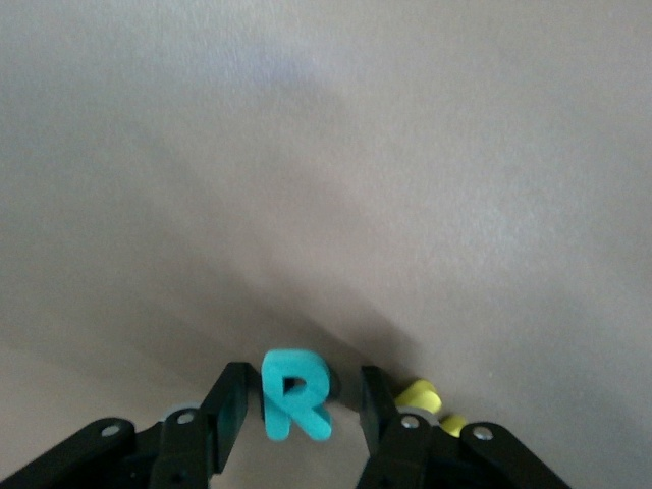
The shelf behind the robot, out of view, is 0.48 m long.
- How far away from the viewer does the yellow letter near (418, 395) sit (meters)? No need to be exact. Use a full sentence.
- The yellow letter near (418, 395) is at a depth of 0.15 m.
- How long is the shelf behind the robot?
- 0.48 m
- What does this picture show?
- A black two-fingered gripper with a turquoise letter R between its fingers, and something yellow partly hidden behind the right finger, against a plain pale surface.
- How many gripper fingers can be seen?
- Two
- Is the spot at pixel (285, 406) nearer than 0.1 m to the camera or not? Return a boolean.
- False
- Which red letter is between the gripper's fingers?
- It's an R, but it's turquoise, not red.
